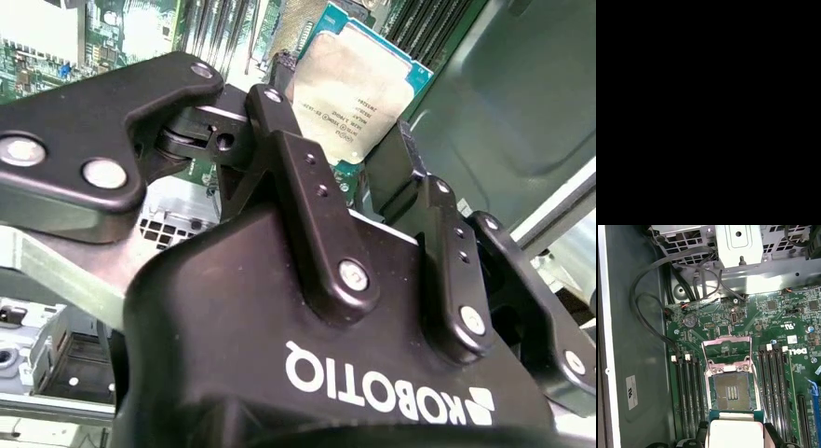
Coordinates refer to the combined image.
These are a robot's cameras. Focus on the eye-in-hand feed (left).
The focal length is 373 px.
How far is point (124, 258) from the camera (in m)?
0.063
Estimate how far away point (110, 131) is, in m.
0.066
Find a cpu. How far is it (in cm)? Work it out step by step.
Location: (358, 88)
Edge pixels: (298, 59), (391, 125)
Span in pixels = sqrt((391 - 298)^2 + (125 - 59)^2) = 114 px
Real span: about 4.0 cm
Distance = focal length * real span / span in pixels = 373 * 4.0 / 114 = 13.1 cm
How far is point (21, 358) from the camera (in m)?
0.252
